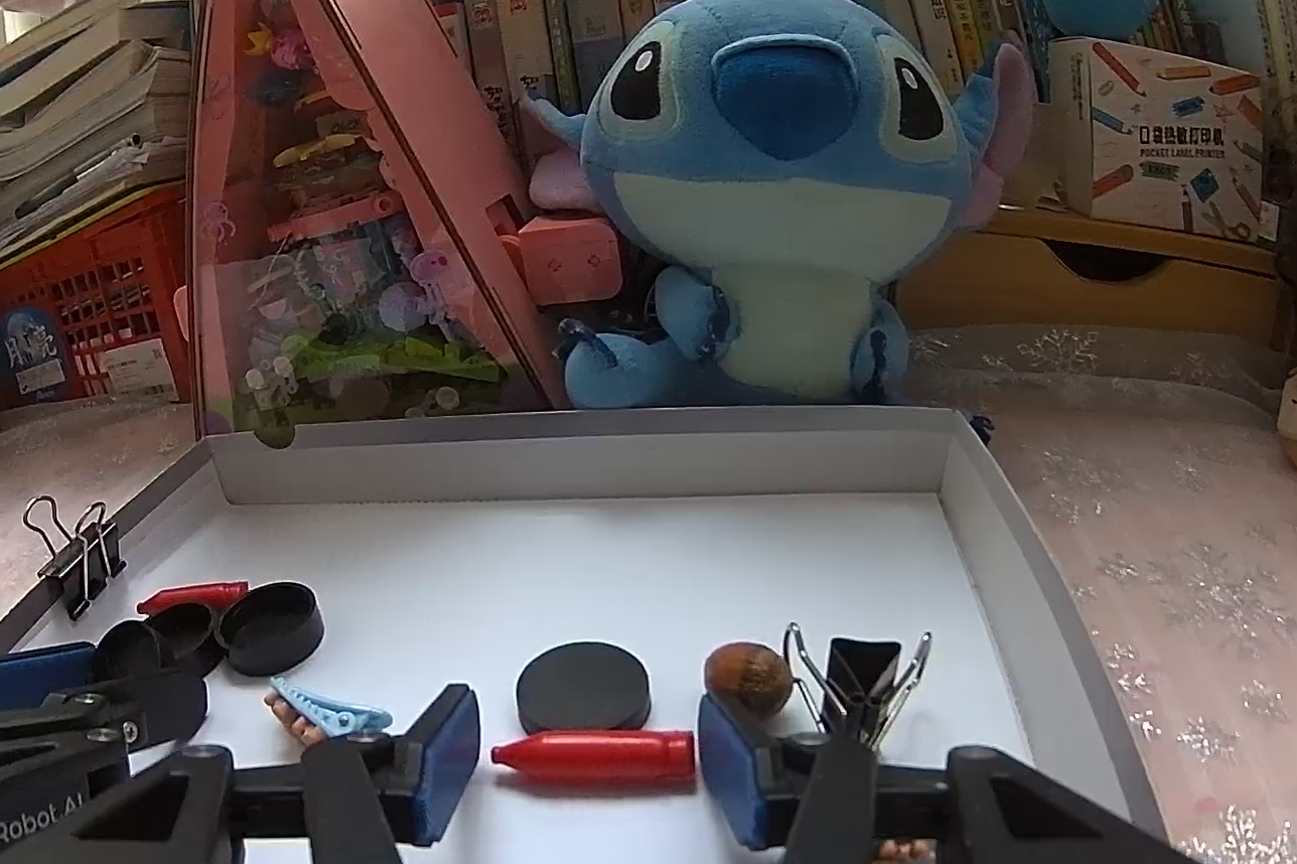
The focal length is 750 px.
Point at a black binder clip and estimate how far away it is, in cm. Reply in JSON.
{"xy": [858, 688], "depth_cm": 14.2}
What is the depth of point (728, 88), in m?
0.211
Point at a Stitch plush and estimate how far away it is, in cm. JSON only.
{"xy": [767, 184], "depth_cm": 22.2}
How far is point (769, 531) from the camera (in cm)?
24.0
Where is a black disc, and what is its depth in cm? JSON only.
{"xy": [583, 695], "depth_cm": 17.9}
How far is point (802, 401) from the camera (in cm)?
25.7
